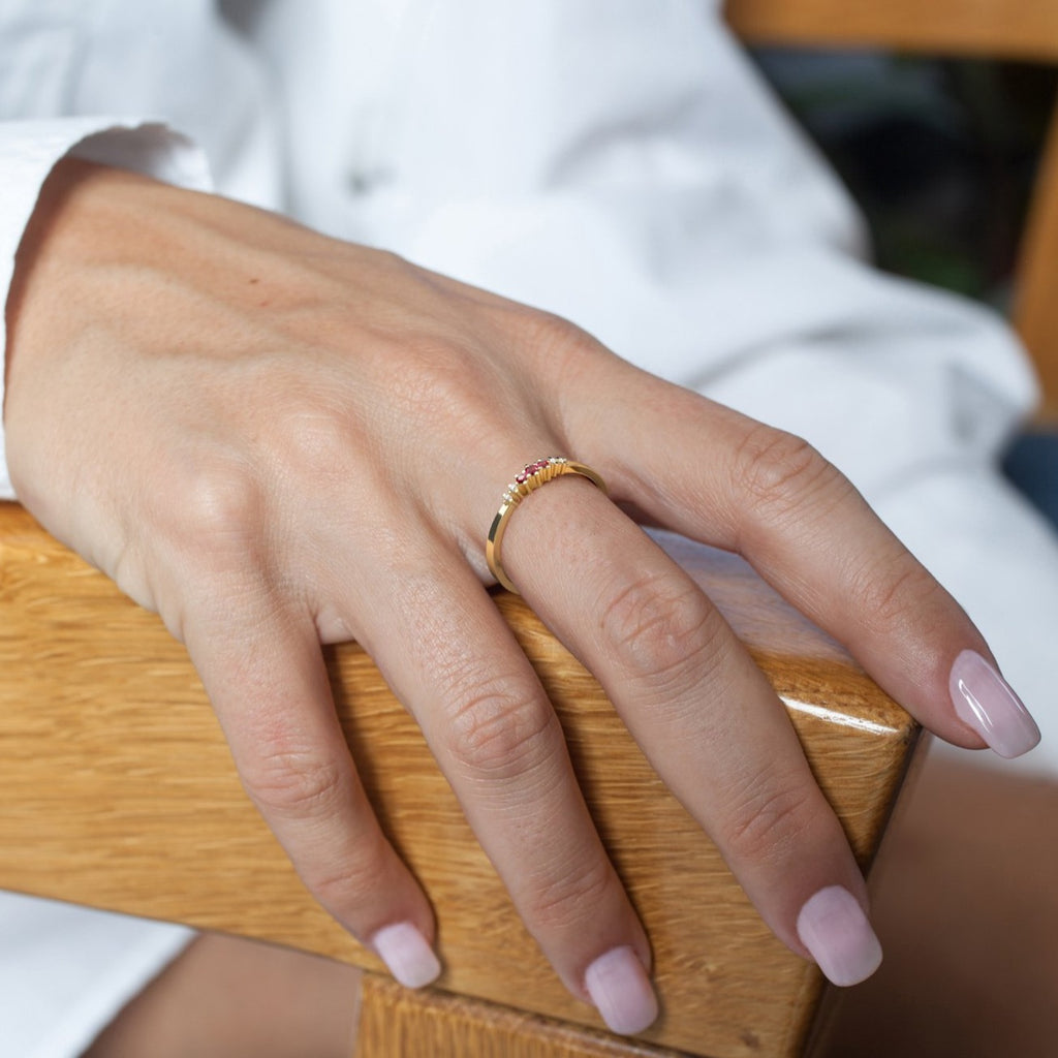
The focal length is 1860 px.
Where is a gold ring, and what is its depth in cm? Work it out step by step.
Location: (520, 494)
Opposite edges: (485, 560), (564, 456)
Apparent size = √((564 − 485)² + (560 − 456)²) = 131 px
Real size ≈ 1.9 cm
Distance = focal length × real size / apparent size = 1860 × 1.9 / 131 = 27.0 cm
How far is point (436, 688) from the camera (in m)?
0.258
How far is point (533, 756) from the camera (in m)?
0.253
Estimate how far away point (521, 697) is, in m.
0.254
